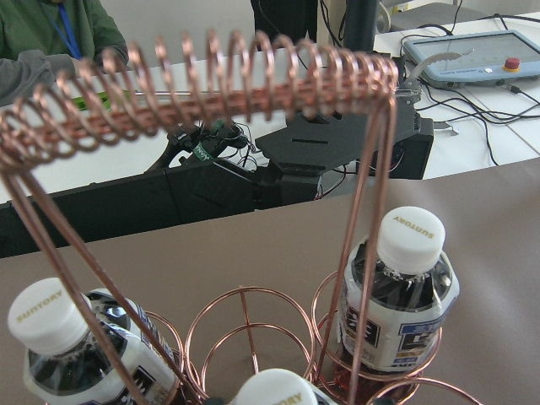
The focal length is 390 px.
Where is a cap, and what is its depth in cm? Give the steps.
Location: (45, 320)
Opposite edges: (25, 289), (64, 352)
Size in the image = sqrt((64 - 25)^2 + (352 - 289)^2) = 74 px
True size: about 3.3 cm
Distance from the camera = focal length * true size / size in the image = 390 * 3.3 / 74 = 17.4 cm
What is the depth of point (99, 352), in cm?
18.8
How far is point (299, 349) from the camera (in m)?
0.37
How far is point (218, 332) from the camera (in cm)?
38.6
